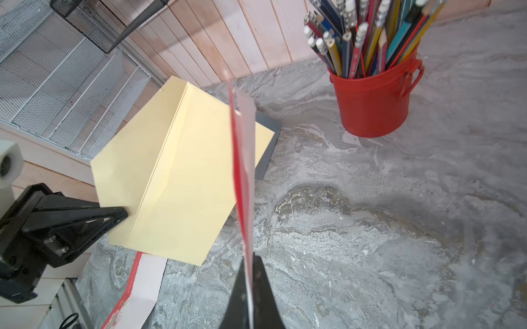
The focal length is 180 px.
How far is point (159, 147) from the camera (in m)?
0.20
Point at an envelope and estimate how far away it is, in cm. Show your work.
Pixel: (162, 169)
Opposite edges: (128, 247), (210, 95)
Size in the image = √((210 - 128)² + (247 - 95)²) = 173 px
Actual size ≈ 20.3 cm
Distance from the camera = focal length × actual size / size in the image = 180 × 20.3 / 173 = 21.1 cm
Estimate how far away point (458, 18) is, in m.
0.31
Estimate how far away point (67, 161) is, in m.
0.58
